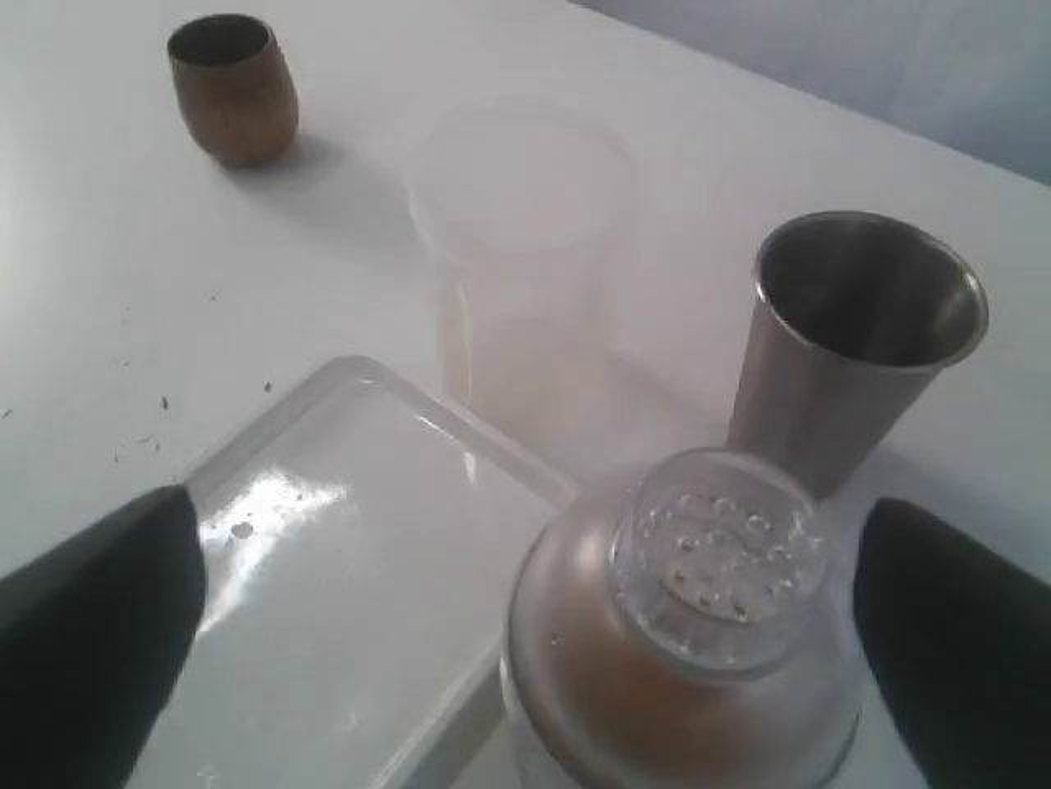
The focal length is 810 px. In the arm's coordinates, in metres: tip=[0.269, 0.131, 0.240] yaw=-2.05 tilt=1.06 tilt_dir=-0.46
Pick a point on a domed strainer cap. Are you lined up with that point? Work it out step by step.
Domed strainer cap: at (723, 561)
Spot straight below the gripper: (533, 753)
Gap right in the image ≈ 0.040 m
Gap up in the image ≈ 0.025 m
Image right, in the arm's axes = (cos(yaw), sin(yaw)) = (cos(-2.05), sin(-2.05)) = (-0.461, -0.887)
Image up, in the arm's axes = (-sin(yaw), cos(yaw)) = (0.887, -0.461)
Move = gap right · image right + gap up · image up = 0.040 · (-0.461, -0.887) + 0.025 · (0.887, -0.461) = (0.004, -0.047) m
New position = tip + move = (0.269, 0.131) + (0.004, -0.047) = (0.273, 0.084) m
Distance to move = √(0.004² + (-0.047)²) = 0.047 m
Lined up (within 0.02 m)? 0.047 ≥ 0.02, so no
